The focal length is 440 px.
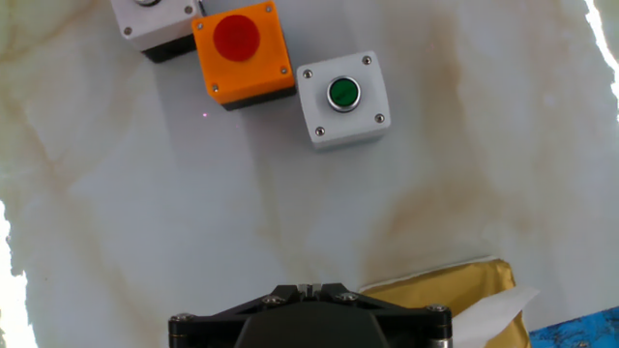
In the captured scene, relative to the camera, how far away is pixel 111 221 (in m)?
0.459

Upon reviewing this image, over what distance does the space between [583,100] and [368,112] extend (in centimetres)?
23.5

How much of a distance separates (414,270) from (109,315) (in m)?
0.315

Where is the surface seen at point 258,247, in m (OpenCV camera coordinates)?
(-0.056, 0.069, 0.449)

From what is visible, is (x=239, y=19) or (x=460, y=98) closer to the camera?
(x=239, y=19)

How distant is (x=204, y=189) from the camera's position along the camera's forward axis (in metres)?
0.456

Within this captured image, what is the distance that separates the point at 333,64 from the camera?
0.383 meters

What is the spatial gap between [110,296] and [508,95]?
457 millimetres

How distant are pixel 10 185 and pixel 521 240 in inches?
21.05

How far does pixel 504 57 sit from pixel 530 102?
0.053m

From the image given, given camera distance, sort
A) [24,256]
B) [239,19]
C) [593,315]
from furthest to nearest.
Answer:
[24,256] > [593,315] > [239,19]

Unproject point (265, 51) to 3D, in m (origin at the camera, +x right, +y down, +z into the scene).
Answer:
(-0.043, -0.116, 0.394)

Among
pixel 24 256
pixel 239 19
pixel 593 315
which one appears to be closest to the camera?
pixel 239 19

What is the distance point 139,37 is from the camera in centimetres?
40.1

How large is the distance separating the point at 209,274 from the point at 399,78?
0.924ft

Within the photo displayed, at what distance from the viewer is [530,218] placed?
43.6 cm

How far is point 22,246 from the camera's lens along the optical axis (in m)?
0.462

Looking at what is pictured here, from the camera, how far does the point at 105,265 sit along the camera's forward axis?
45.6 centimetres

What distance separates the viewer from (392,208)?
0.444 m

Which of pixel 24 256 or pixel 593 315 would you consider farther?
pixel 24 256

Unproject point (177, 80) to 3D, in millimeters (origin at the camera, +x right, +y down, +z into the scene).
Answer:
(-144, -106, 466)

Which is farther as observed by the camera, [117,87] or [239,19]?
[117,87]

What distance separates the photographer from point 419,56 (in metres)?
0.454
